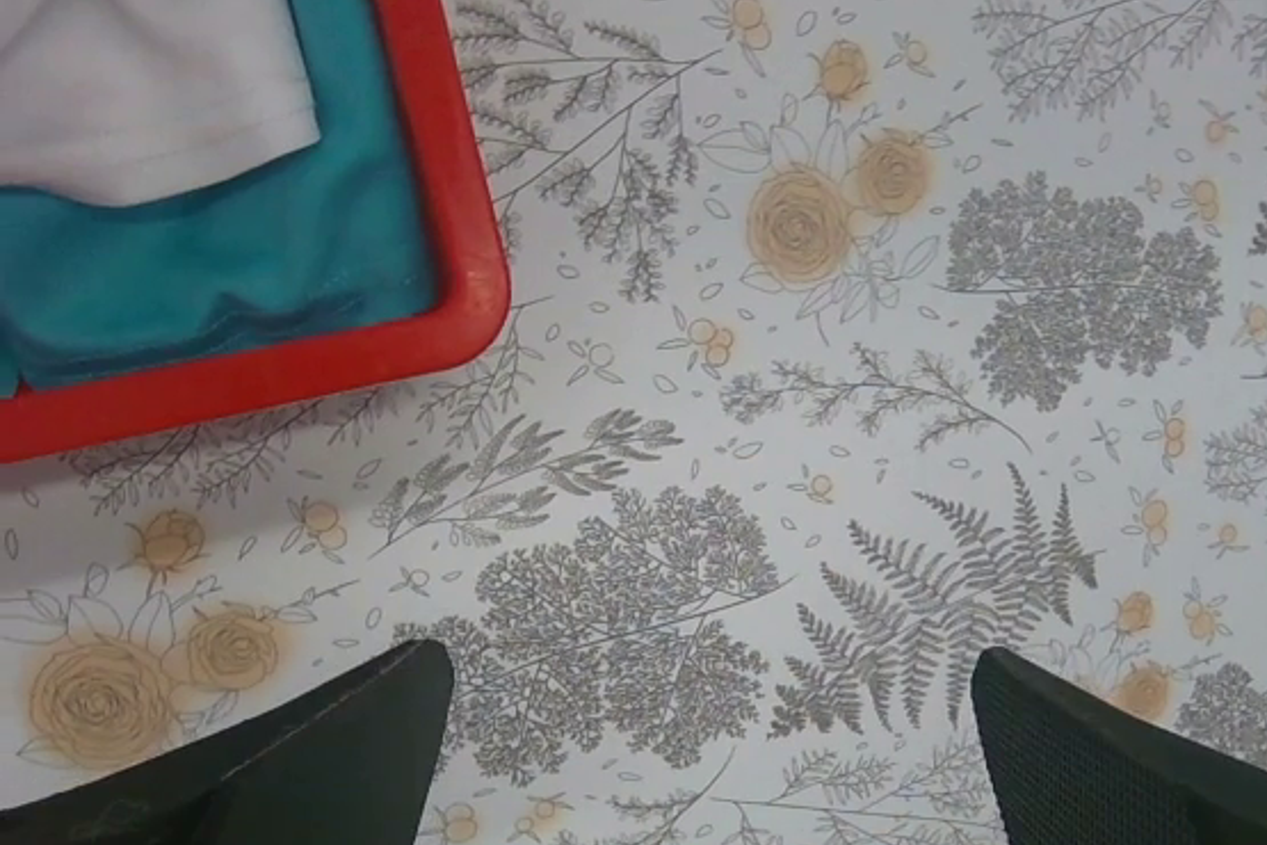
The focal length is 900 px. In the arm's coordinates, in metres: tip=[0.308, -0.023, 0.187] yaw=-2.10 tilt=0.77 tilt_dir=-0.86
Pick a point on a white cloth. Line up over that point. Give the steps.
White cloth: pixel (133, 99)
Going straight down, the gripper lands at: (561, 532)
Gap right in the picture ≈ -0.108 m
Gap up in the picture ≈ 0.115 m
Picture right, in the arm's axes = (cos(yaw), sin(yaw)) = (cos(-2.10), sin(-2.10)) = (-0.505, -0.863)
Picture up, in the arm's axes = (-sin(yaw), cos(yaw)) = (0.863, -0.505)
Move = gap right × picture right + gap up × picture up = -0.108 × (-0.505, -0.863) + 0.115 × (0.863, -0.505) = (0.154, 0.035) m
New position = tip + move = (0.308, -0.023) + (0.154, 0.035) = (0.462, 0.012) m
Distance to move = √(0.154² + 0.035²) = 0.158 m
Lined up before the move (within 0.02 m)? 0.158 ≥ 0.02, so no
